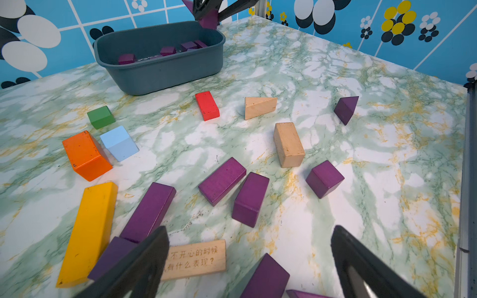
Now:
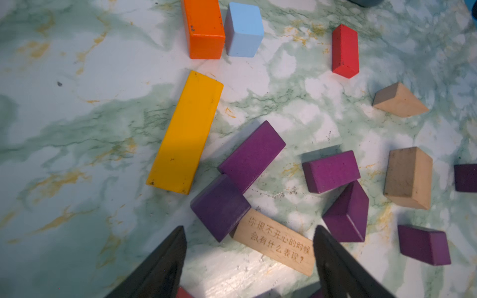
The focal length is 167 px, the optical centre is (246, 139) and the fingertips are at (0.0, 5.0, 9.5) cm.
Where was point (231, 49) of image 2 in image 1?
[116, 157]
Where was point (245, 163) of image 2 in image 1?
[140, 220]
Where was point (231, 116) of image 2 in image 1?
[130, 197]
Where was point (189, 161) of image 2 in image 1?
[91, 247]
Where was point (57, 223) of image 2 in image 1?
out of view
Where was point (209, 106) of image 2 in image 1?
[102, 201]
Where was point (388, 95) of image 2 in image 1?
[245, 108]
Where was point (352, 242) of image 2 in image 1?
[268, 219]
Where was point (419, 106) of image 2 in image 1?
[268, 100]
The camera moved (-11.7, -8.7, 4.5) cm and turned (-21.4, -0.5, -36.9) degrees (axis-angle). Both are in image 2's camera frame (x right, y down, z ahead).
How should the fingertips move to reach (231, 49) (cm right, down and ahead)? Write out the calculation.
Match in image 1: (116, 157)
Lens distortion: small
Corrected for the turn = (116, 157) rotated by (21.4, 0.5, 36.9) degrees = (140, 4)
Shift in x = 140 - 231 = -91 px
Pixels from centre = 140 - 246 = -106 px
Depth = (focal length · move right - pixels from centre · move ahead) / shift = (167 · (-11.7) - (-106) · 4.5) / (-91) = (-1953.9 - (-477)) / (-91) = -1476.9 / (-91) = 16.2 cm
Right of the camera ≈ -1.5 cm
Down from the camera ≈ -8.2 cm
Offset = (right, down, depth) - fingertips = (-1.5, -8.2, 16.2) - (0.0, 5.0, 9.5) = (-1.5, -13.2, 6.7) cm
If I closed now, would that point be between the fingertips? no
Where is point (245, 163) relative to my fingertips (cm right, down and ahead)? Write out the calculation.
Match in image 1: (140, 220)
Lens distortion: small
Corrected for the turn = (140, 220) rotated by (21.4, 0.5, 36.9) degrees = (138, 82)
Shift in x = 138 - 245 = -107 px
Pixels from centre = 138 - 246 = -108 px
Depth = (focal length · move right - pixels from centre · move ahead) / shift = (167 · (-11.7) - (-108) · 4.5) / (-107) = (-1953.9 - (-486)) / (-107) = -1467.9 / (-107) = 13.7 cm
Right of the camera ≈ 0.0 cm
Down from the camera ≈ 1.8 cm
Offset = (right, down, depth) - fingertips = (0.0, 1.8, 13.7) - (0.0, 5.0, 9.5) = (0.0, -3.2, 4.2) cm
If I closed now, would that point be between the fingertips? no
